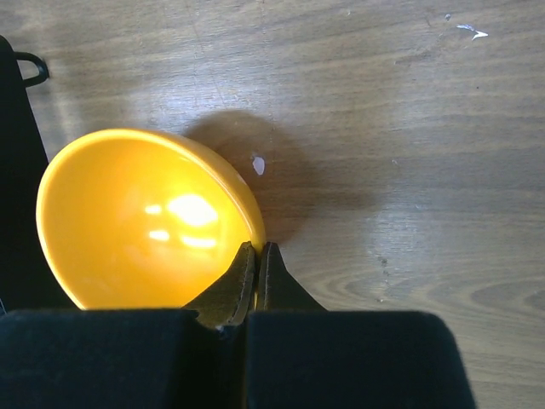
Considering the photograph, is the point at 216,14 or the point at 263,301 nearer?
the point at 263,301

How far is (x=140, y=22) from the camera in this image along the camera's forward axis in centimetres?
17.4

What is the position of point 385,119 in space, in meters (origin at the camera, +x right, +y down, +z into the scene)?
(0.053, -0.042, 0.161)

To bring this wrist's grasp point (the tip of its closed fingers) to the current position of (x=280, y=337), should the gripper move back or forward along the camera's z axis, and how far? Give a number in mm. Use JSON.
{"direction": "back", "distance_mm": 117}

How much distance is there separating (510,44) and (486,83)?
0.017m

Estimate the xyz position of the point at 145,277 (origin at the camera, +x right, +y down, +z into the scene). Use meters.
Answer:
(-0.072, 0.040, 0.186)

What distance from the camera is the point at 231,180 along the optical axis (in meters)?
0.137

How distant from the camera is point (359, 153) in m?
0.170

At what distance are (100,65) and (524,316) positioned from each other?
0.890 ft

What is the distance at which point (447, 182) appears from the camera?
0.164m

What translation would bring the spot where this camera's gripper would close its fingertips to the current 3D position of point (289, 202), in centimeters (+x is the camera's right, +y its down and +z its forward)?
(1.4, -2.2, 3.9)

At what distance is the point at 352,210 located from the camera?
18.0 centimetres

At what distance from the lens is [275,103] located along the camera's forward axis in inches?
6.75

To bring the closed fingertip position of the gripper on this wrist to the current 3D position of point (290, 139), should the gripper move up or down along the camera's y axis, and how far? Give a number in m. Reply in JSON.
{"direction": "up", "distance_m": 0.055}

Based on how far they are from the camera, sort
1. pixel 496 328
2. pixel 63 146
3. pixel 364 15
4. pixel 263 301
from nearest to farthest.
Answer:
pixel 263 301
pixel 364 15
pixel 496 328
pixel 63 146

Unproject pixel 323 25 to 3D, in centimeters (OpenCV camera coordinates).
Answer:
(2.2, -8.4, 15.4)

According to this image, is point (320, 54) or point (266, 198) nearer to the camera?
point (320, 54)

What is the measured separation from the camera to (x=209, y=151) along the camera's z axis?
0.497 feet

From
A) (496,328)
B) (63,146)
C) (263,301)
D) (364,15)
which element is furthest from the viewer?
(63,146)

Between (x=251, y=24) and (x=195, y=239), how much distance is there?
0.115m

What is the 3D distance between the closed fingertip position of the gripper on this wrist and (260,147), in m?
0.061

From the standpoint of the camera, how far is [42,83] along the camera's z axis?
201 mm

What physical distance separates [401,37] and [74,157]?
15.3 cm

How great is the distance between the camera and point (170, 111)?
0.187 metres

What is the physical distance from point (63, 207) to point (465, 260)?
20.5cm

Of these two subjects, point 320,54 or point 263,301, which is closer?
point 263,301

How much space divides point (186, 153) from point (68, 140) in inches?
5.02
